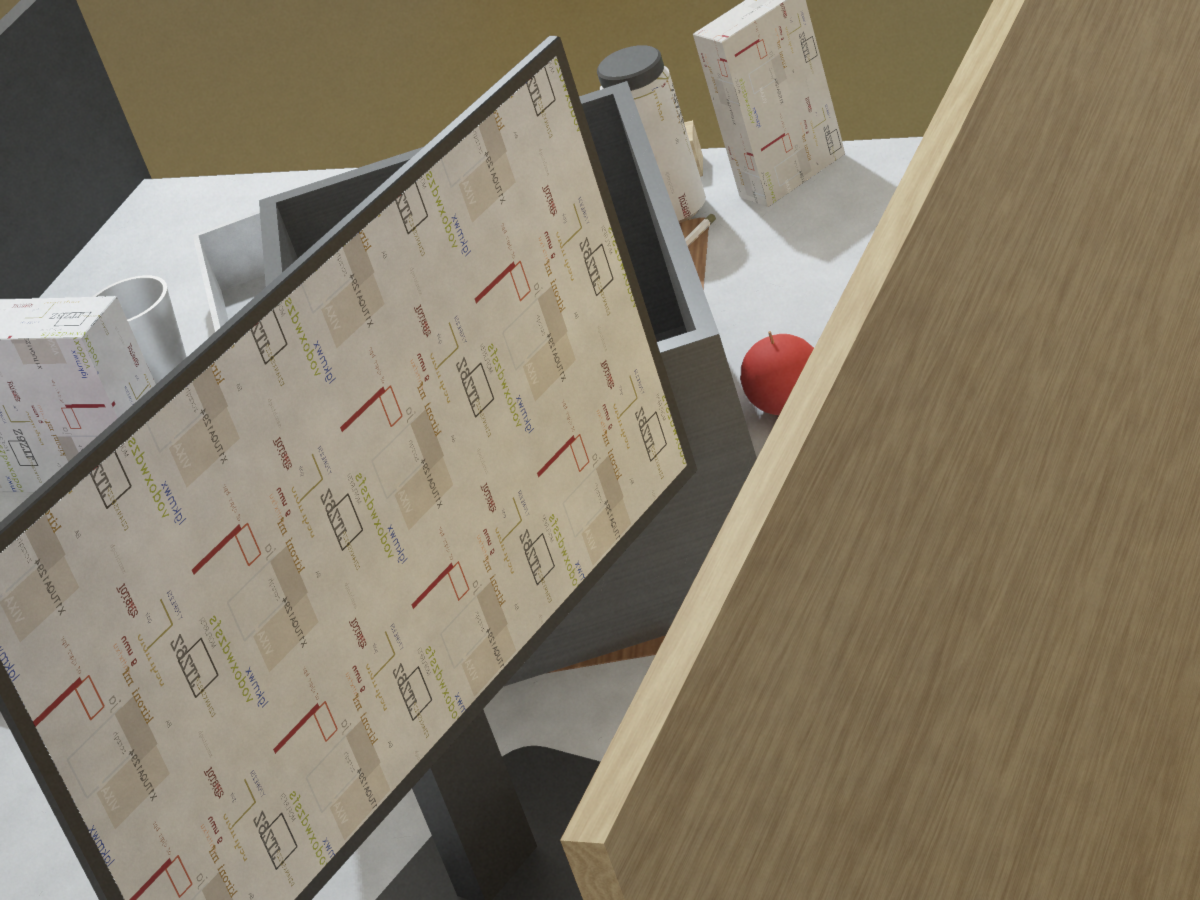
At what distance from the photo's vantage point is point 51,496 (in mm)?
1362

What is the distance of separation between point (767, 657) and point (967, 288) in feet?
1.12

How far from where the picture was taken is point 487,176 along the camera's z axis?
5.221 feet

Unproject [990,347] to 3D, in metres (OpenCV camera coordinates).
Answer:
(0.223, -0.059, 1.558)

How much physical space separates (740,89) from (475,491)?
2.491 feet

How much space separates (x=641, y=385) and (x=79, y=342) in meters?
0.61

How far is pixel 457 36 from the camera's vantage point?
4.63 m

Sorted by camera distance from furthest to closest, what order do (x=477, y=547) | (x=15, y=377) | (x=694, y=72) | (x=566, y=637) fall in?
(x=694, y=72), (x=15, y=377), (x=566, y=637), (x=477, y=547)

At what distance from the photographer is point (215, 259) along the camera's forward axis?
8.097ft

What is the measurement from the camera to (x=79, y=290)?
8.447 feet

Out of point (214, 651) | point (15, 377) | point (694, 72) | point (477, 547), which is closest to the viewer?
point (214, 651)

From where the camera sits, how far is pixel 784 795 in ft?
4.21

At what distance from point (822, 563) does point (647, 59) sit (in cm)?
103.9

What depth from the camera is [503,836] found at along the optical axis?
170.9 cm

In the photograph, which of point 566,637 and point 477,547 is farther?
point 566,637

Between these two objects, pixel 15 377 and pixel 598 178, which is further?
pixel 15 377

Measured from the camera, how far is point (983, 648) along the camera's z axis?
1.55 meters

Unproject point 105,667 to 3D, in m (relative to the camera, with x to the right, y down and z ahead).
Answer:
(-0.255, 0.112, 1.406)

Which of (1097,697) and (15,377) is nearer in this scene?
(1097,697)

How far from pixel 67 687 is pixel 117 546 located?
0.250 ft

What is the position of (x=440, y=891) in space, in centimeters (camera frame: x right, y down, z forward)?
(-10.1, 28.0, 172.9)

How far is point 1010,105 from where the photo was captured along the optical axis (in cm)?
159.2

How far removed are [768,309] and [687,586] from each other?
399 millimetres
